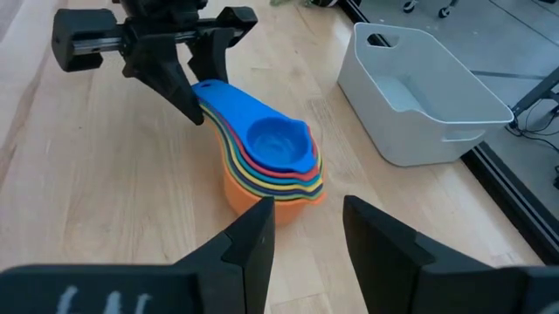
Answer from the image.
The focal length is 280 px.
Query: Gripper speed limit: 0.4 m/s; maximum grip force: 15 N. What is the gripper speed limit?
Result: 0.4 m/s
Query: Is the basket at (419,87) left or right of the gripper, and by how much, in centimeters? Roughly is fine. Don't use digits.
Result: right: twenty centimetres
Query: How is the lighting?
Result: The scene is brightly and fairly evenly lit.
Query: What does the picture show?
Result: Two black robot grippers are over a light wooden table, one of them at a stack of colorful nested cups or bowls, with an empty pale grey bin nearby.
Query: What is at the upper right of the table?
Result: It is an empty pale grey plastic bin with handle holes.
